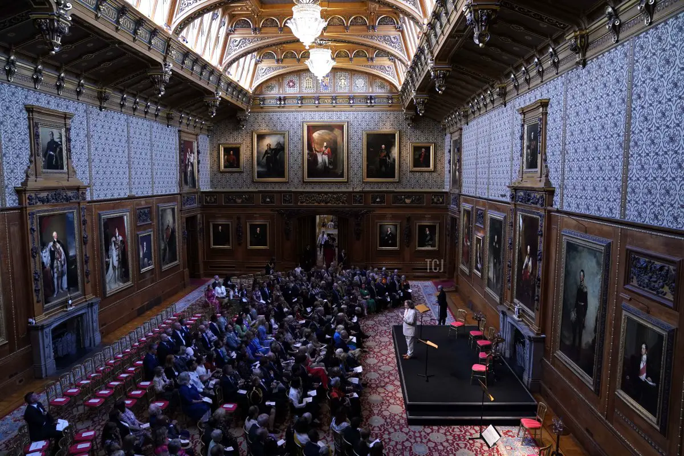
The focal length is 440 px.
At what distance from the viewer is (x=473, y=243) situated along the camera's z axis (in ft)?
52.6

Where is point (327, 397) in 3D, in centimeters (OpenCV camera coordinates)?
(-30, 354, 928)

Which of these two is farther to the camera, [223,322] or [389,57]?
[389,57]

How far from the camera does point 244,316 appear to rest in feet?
41.2

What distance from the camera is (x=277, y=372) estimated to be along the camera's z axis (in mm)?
9352

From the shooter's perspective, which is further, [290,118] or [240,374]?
[290,118]

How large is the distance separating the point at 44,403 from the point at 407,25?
15259 millimetres

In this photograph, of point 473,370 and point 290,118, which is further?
point 290,118

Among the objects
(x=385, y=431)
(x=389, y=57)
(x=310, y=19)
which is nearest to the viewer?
(x=385, y=431)

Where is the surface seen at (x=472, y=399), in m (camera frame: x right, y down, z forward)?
(2.70, 3.53, 9.16)

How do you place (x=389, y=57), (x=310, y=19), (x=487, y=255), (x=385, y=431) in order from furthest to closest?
(x=389, y=57) > (x=487, y=255) > (x=310, y=19) > (x=385, y=431)

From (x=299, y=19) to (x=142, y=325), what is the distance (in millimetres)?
9879

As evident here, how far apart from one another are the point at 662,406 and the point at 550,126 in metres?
5.85

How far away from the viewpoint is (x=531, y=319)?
10.0m

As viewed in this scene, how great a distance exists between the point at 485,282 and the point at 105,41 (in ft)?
40.6

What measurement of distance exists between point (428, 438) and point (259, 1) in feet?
49.9

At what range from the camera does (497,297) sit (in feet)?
41.8

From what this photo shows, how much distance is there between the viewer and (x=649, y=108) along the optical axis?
611 cm

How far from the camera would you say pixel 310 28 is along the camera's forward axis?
1170 centimetres

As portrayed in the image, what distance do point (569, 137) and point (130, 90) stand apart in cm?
1291

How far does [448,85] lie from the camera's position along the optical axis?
14773 millimetres

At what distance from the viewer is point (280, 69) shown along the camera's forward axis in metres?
21.4

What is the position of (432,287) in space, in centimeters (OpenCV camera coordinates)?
(404, 267, 1989)
